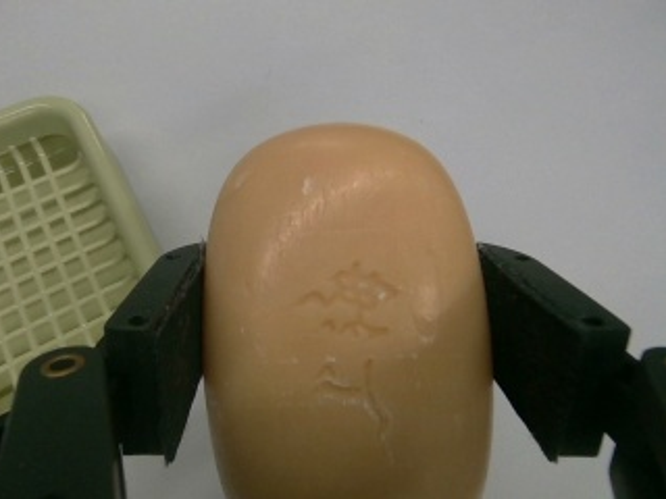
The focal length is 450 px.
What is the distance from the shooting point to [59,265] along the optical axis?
15.7 centimetres

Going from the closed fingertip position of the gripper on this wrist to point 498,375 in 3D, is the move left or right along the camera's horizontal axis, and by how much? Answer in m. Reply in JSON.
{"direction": "right", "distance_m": 0.032}

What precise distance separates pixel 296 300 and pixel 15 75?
227 millimetres

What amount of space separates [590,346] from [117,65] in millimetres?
239

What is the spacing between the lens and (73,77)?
0.709 ft

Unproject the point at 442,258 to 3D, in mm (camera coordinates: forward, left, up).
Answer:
(82, -19, -2)

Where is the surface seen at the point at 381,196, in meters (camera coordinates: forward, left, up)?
(0.081, -0.008, 0.009)

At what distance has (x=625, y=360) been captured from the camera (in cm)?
7.0

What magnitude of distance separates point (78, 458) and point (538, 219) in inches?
7.96

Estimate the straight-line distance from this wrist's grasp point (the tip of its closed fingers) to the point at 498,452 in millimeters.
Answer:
100

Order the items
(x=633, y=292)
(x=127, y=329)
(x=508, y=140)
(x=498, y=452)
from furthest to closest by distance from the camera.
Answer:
(x=508, y=140)
(x=633, y=292)
(x=498, y=452)
(x=127, y=329)

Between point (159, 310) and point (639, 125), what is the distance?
0.840 feet

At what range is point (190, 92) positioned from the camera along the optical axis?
21.9cm

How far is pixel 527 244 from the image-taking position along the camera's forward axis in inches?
7.93

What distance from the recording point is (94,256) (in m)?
0.160

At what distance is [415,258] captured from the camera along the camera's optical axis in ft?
0.261

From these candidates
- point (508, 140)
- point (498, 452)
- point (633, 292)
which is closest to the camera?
point (498, 452)

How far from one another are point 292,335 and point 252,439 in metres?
0.019

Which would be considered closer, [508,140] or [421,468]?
[421,468]

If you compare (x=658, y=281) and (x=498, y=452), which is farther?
(x=658, y=281)

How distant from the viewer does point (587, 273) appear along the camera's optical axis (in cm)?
19.8

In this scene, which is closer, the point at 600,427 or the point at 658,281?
the point at 600,427

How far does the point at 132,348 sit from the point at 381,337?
0.039 m

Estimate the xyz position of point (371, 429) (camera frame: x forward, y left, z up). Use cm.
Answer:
(7.3, -0.6, -2.9)

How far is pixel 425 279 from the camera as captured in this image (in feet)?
0.260

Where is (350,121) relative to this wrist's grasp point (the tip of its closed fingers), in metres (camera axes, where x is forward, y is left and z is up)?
(0.107, -0.009, 0.070)

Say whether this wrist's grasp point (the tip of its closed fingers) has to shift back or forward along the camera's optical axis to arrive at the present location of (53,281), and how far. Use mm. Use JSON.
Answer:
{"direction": "forward", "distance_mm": 41}
